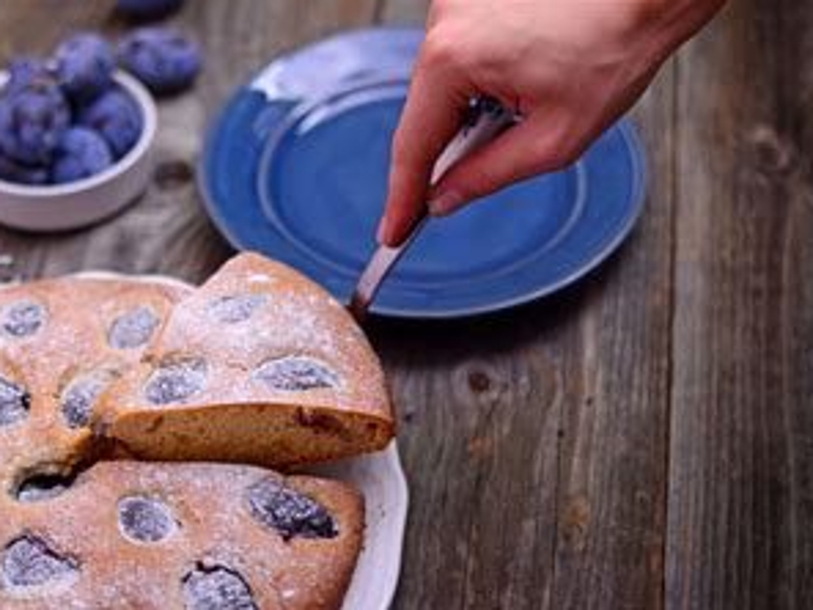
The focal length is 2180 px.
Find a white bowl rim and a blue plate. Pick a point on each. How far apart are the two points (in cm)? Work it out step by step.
White bowl rim: pixel (45, 188), depth ≈ 101.4 cm
Blue plate: pixel (339, 188), depth ≈ 102.5 cm
Difference in the image plane ≈ 13.7 cm
Depth difference = 102.5 - 101.4 = 1.1 cm
Distance = √(difference in the image plane² + depth difference²) = √(13.7² + 1.1²) = 13.7 cm
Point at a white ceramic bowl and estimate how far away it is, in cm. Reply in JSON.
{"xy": [53, 196], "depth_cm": 100.9}
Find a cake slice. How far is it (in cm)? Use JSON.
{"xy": [254, 377], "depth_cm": 86.5}
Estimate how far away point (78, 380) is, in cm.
88.6
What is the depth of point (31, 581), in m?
0.822
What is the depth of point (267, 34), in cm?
113.1
